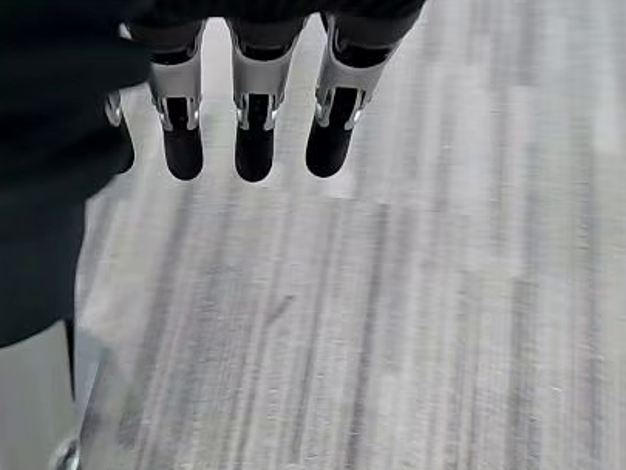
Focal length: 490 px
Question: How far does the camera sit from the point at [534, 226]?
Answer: approximately 74.2 cm

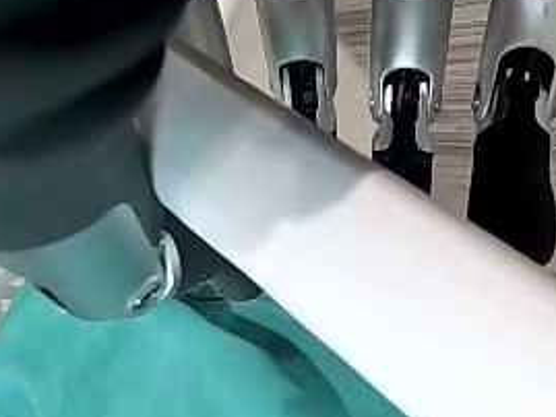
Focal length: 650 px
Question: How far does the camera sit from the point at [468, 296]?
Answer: approximately 7.5 cm

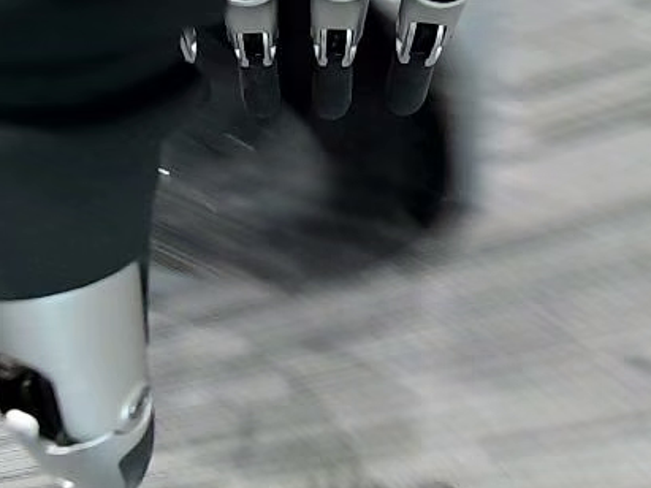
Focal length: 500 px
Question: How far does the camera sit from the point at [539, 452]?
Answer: approximately 55.3 cm

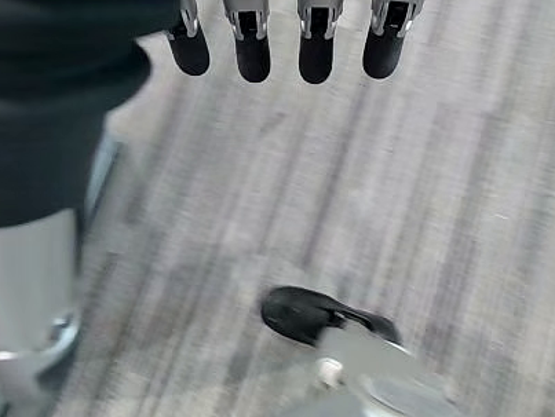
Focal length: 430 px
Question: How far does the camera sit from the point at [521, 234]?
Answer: approximately 58.7 cm

